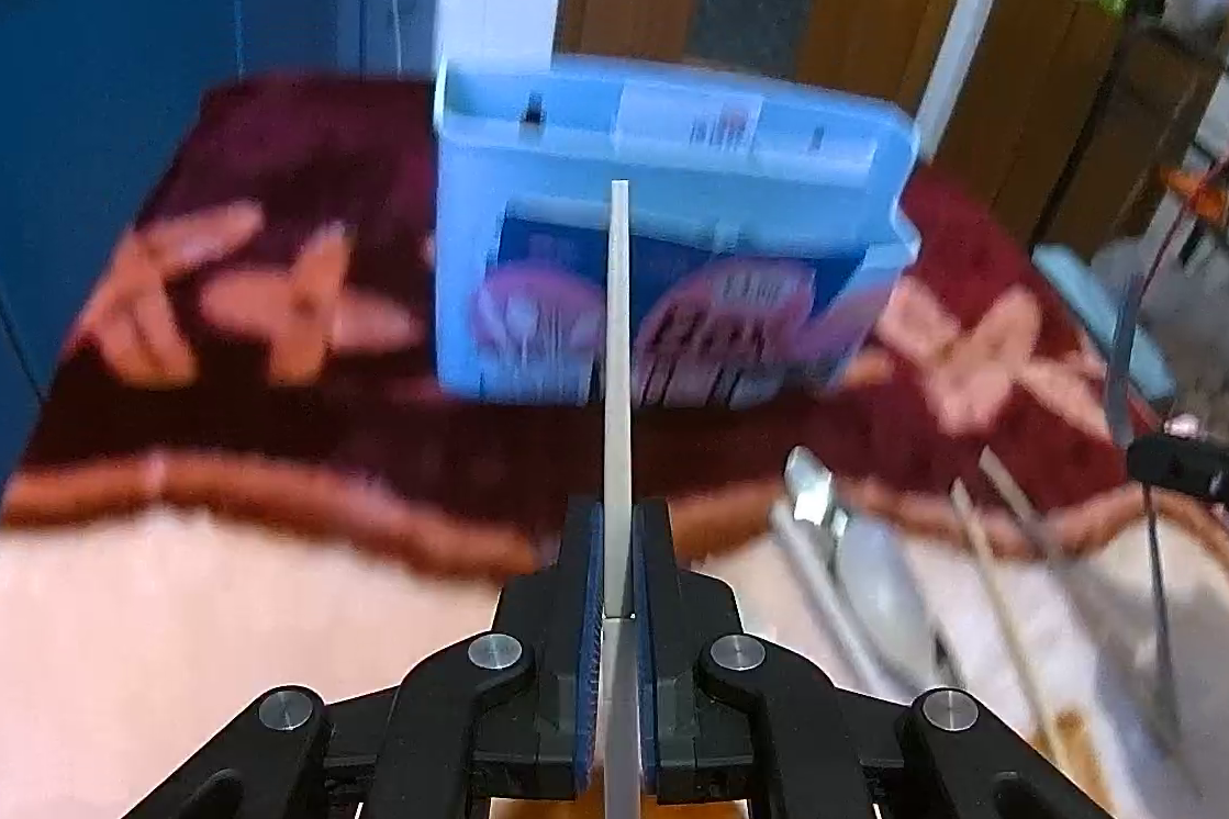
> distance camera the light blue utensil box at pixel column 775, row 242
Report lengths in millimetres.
Its depth is about 210mm.
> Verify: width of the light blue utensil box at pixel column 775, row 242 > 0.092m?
Yes.
